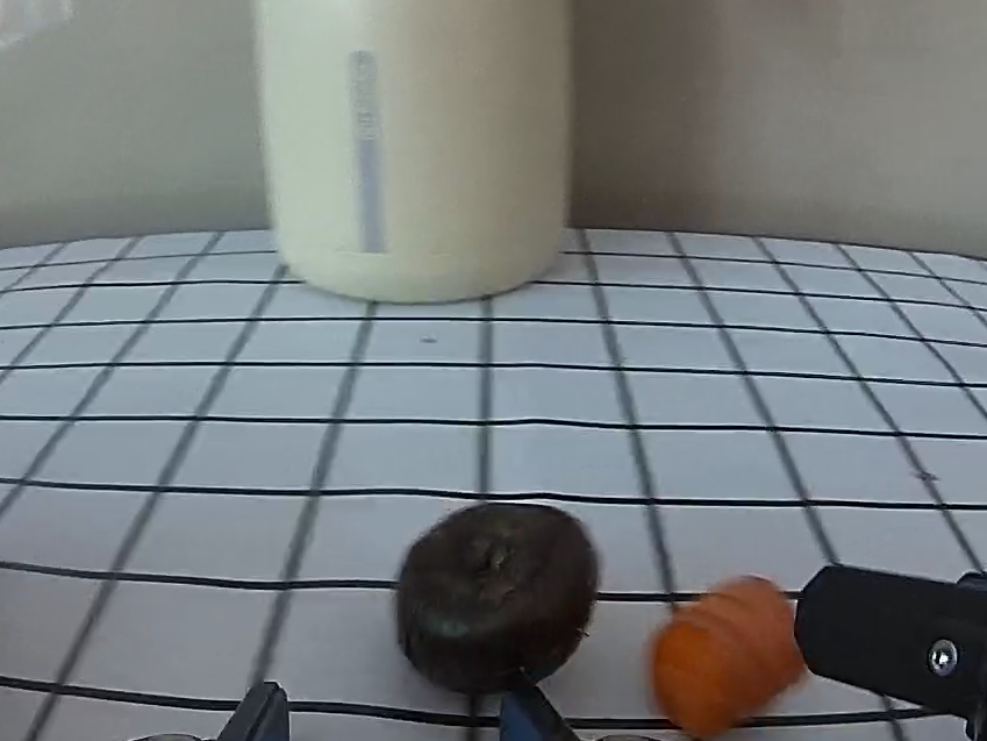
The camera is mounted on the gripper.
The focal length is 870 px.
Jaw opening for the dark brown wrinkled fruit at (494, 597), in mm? 39 millimeters
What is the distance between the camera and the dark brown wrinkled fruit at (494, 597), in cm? 16.2 centimeters
